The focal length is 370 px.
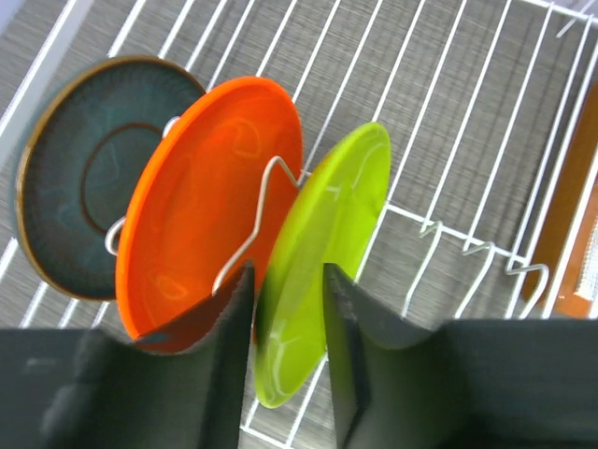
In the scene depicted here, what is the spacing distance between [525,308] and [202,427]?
0.250 m

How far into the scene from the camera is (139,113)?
7.63 inches

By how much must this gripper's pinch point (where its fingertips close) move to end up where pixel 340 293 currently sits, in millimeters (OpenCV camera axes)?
(15, 1, -42)

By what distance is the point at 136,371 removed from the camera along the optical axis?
3.9cm

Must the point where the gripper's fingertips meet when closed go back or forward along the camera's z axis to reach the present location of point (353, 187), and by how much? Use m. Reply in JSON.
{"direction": "forward", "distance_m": 0.029}

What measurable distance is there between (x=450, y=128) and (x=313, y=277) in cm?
18.3

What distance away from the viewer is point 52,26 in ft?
0.979

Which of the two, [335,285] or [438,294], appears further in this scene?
[438,294]

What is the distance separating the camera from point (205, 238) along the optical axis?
183 millimetres

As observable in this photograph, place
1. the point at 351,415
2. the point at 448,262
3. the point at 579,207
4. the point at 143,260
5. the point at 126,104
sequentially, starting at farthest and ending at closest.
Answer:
the point at 448,262
the point at 579,207
the point at 126,104
the point at 143,260
the point at 351,415

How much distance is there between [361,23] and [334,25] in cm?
2.2

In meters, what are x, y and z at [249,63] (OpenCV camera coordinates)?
(-0.040, -0.130, 0.290)

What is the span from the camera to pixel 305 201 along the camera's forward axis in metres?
0.134

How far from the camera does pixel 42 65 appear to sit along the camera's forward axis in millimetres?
168

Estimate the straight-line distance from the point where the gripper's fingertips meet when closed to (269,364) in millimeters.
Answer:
38

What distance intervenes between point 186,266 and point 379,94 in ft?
0.658

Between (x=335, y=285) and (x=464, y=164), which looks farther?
(x=464, y=164)

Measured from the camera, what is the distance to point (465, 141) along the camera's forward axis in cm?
27.7

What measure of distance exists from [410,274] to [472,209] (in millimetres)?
67

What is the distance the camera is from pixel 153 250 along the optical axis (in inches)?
5.88

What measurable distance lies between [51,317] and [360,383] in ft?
0.932

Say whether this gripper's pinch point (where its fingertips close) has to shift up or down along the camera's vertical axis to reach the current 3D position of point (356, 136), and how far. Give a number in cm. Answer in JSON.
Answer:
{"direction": "up", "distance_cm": 5.5}

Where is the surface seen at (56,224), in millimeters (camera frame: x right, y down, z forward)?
(-113, -1, 168)

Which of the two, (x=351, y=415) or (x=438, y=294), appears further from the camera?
(x=438, y=294)

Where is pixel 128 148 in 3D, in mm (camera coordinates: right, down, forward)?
(-92, -42, 195)

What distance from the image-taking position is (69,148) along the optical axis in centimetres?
16.5

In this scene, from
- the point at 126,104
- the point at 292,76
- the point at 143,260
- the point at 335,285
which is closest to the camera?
the point at 335,285
